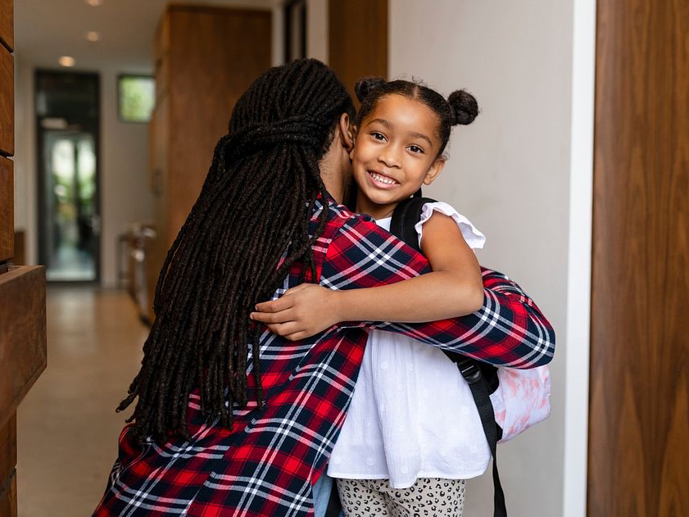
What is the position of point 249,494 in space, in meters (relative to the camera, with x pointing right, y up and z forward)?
(-0.13, -0.32, 0.99)

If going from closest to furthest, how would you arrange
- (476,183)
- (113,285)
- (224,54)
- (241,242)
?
(241,242), (476,183), (224,54), (113,285)

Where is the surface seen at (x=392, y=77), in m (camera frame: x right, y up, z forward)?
(0.18, 0.68, 2.80)

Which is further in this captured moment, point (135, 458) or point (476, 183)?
point (476, 183)

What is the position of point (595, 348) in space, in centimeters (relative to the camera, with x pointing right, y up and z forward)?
(61, -22, 178)

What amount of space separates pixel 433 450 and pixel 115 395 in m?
3.15

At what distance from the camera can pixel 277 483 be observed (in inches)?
39.4

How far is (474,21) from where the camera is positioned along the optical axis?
221cm

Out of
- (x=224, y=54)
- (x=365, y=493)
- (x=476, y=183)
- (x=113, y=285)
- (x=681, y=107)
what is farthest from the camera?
(x=113, y=285)

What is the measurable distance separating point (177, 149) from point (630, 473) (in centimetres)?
451

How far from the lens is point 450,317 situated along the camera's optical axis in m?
1.01

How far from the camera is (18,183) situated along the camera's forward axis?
9.22m

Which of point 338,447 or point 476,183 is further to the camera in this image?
point 476,183

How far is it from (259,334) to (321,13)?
3.18 meters

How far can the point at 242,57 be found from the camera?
220 inches

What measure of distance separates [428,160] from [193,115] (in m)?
4.59

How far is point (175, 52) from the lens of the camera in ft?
18.0

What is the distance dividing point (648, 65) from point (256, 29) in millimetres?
4331

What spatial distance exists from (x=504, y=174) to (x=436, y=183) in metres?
0.44

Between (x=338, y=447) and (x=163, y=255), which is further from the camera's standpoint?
(x=163, y=255)

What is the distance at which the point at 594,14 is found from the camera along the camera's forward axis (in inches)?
69.4

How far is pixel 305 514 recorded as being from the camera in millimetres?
1026

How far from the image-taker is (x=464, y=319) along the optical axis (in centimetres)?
103
